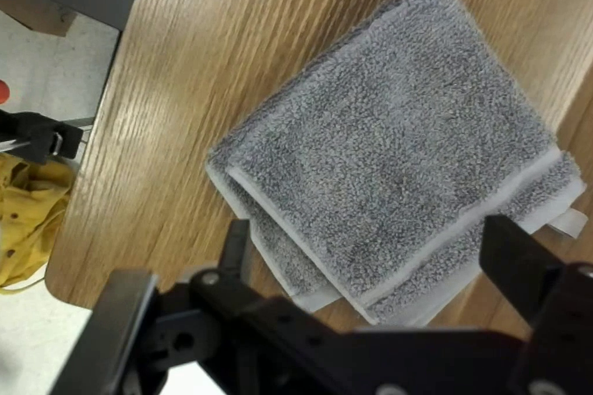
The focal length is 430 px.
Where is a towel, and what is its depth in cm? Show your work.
Pixel: (388, 134)
Edge pixels: (269, 267), (520, 88)
Apparent size = √((520 - 269)² + (267 - 88)²) = 308 px
Real size ≈ 18.1 cm
Distance = focal length × real size / apparent size = 430 × 18.1 / 308 = 25.3 cm
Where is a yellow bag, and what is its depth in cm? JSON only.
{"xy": [19, 221], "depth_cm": 78.7}
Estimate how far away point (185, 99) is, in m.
0.257
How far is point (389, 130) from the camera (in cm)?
24.0
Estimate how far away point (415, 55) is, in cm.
23.4
